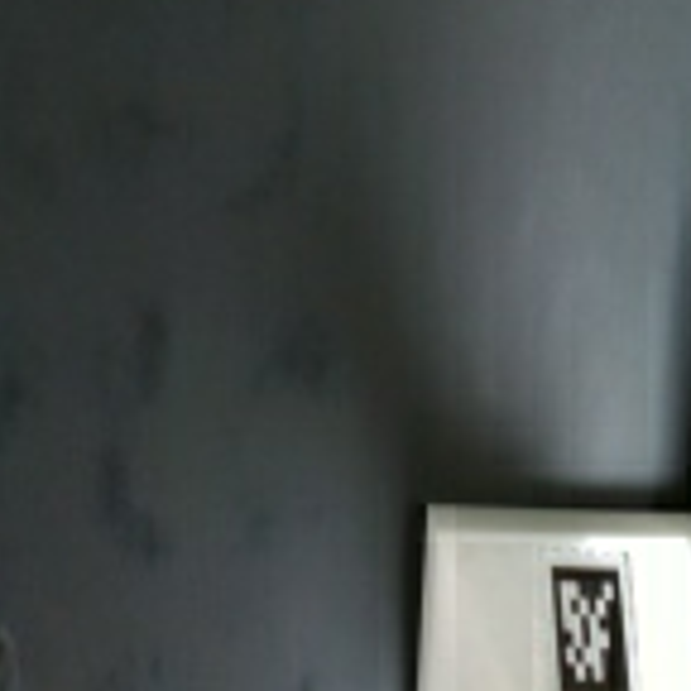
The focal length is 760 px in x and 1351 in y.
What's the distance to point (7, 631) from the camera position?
Around 21.0 centimetres.
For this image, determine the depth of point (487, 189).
Around 20.7 centimetres.
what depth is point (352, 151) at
Around 20.0 centimetres.
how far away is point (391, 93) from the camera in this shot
Around 19.9 centimetres.
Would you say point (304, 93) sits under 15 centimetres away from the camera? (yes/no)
No.
